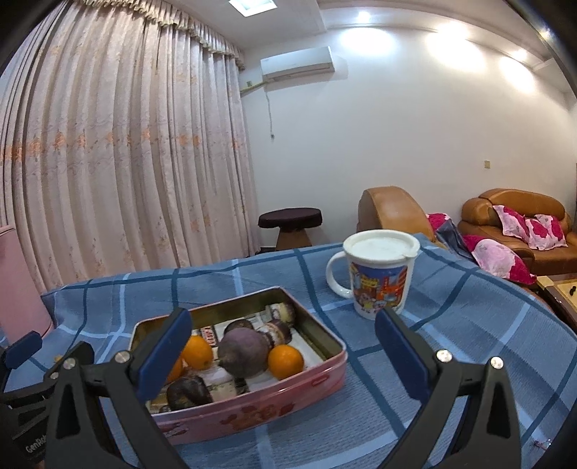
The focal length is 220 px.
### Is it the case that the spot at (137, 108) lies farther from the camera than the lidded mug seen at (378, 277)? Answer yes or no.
Yes

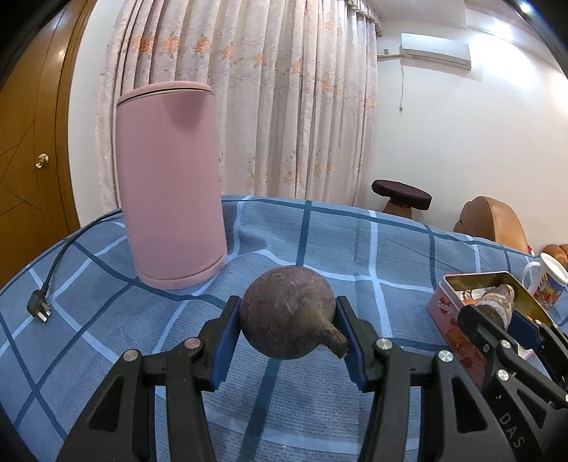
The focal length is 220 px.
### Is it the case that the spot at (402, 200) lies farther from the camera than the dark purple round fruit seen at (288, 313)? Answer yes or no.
Yes

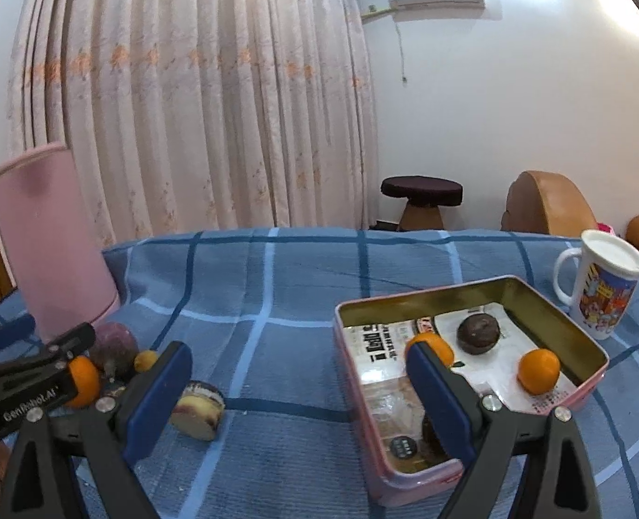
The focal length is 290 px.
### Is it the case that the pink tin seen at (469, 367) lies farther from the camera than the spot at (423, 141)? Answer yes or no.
No

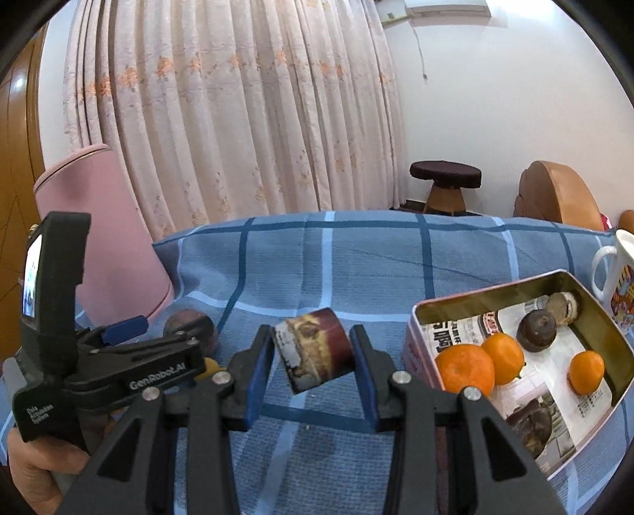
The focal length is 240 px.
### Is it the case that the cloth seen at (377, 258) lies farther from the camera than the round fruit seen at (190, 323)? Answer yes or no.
Yes

